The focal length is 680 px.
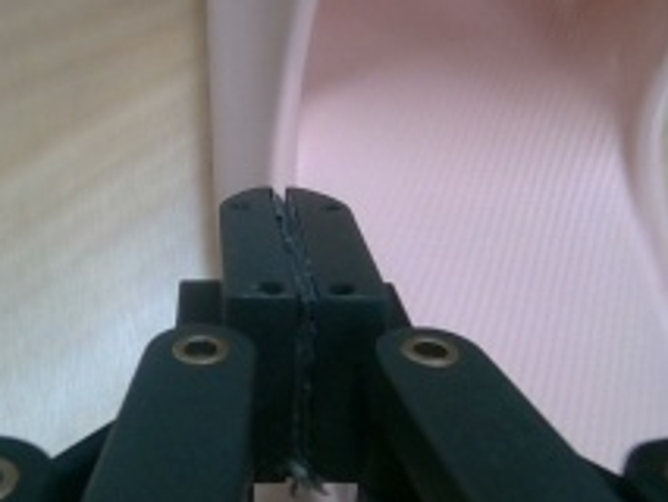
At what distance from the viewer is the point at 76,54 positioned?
0.525 feet

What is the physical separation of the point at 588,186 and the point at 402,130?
49 millimetres

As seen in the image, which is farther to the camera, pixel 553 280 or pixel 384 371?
pixel 553 280

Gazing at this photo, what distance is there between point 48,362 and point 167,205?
4.3 cm

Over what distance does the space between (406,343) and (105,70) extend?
116 millimetres

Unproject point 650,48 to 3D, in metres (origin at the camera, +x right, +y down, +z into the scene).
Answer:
(0.088, -0.057, 0.207)

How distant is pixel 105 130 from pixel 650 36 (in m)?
0.155

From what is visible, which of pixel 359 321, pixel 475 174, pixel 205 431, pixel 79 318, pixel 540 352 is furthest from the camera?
pixel 475 174

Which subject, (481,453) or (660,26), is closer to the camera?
(481,453)

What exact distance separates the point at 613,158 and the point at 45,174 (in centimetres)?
14.4

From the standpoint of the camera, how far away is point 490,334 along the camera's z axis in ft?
0.509

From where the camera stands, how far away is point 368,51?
18.6 cm

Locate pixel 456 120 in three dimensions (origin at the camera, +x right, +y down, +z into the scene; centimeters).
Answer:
(3.1, -3.4, 18.4)

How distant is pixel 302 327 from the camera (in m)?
0.084

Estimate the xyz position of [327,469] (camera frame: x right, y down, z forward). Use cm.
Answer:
(-0.1, 2.8, 8.6)

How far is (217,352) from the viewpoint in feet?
0.256

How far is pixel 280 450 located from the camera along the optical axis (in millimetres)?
85

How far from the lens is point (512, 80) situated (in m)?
0.196

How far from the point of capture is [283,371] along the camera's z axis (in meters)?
0.084

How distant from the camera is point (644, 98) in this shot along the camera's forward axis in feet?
0.661

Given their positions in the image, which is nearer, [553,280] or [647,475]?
[647,475]

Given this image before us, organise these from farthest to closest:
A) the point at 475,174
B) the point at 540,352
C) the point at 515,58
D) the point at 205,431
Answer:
the point at 515,58
the point at 475,174
the point at 540,352
the point at 205,431
